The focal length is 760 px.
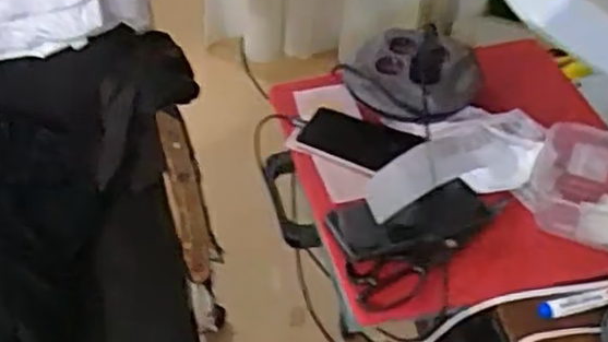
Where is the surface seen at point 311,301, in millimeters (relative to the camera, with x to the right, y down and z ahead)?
(13, 276, 1624)

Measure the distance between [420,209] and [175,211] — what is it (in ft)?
1.435

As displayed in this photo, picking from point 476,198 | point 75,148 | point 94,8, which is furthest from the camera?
point 75,148

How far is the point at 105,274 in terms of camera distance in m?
1.292

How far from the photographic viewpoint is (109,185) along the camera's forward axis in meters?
1.315

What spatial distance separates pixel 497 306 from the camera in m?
0.840

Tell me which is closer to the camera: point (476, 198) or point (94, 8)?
point (476, 198)

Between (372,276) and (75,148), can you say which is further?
(75,148)

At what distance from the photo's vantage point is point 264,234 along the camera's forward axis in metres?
1.786

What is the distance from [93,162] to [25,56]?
216 millimetres

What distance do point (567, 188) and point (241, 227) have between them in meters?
0.999

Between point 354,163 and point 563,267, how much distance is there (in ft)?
0.834

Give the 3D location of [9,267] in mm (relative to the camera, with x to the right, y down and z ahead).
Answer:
(-521, 170, 1278)

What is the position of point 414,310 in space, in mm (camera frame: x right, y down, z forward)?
(112, 147, 817)

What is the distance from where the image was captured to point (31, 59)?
4.084 feet

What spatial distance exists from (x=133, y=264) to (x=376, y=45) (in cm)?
56.5

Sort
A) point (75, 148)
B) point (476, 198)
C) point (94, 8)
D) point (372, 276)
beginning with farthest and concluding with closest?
point (75, 148) → point (94, 8) → point (476, 198) → point (372, 276)

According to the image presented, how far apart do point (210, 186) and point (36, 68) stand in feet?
2.471

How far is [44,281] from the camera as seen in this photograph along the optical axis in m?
1.279

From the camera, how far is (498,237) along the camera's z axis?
0.871 metres

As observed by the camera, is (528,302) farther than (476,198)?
No

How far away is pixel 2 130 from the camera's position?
128.1cm

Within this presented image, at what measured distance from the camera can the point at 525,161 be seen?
940 millimetres
